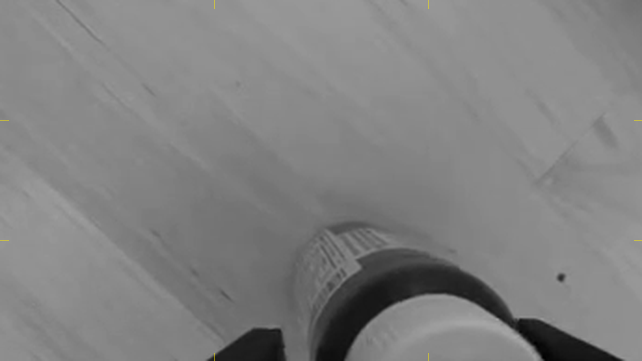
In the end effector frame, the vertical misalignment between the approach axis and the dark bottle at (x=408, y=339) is two centimetres up.
